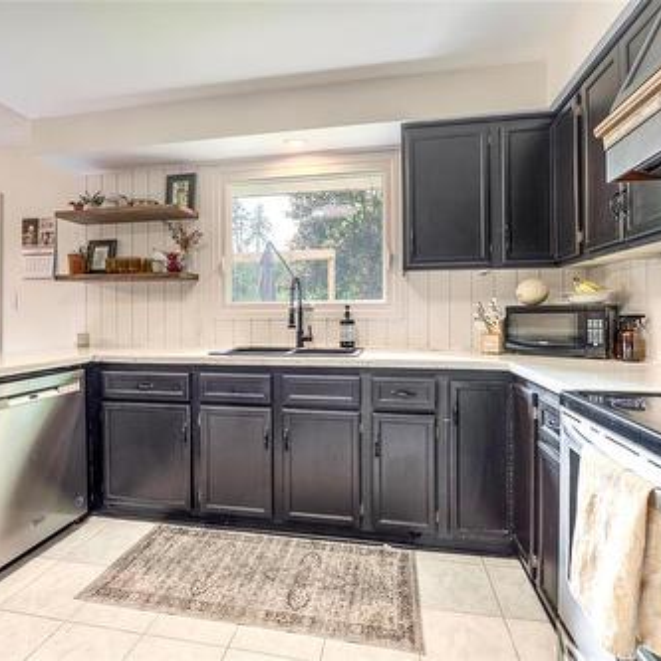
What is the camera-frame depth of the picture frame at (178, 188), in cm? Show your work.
Edge pixels: (187, 173), (187, 209)
True size across the view ≈ 24.8 cm
Apparent size = 209 − 173 = 36 px
Focal length ≈ 470 px
Depth = focal length × true size ÷ apparent size = 470 × 24.8 ÷ 36 = 323.8 cm
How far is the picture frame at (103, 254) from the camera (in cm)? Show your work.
Edge pixels: (101, 239), (101, 273)
True size across the view ≈ 24.1 cm
Apparent size = 273 − 239 = 34 px
Depth = focal length × true size ÷ apparent size = 470 × 24.1 ÷ 34 = 333.1 cm
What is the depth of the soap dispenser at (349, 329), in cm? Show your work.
Edge pixels: (348, 304), (348, 348)
True size across the view ≈ 27.3 cm
Apparent size = 348 − 304 = 44 px
Depth = focal length × true size ÷ apparent size = 470 × 27.3 ÷ 44 = 291.6 cm
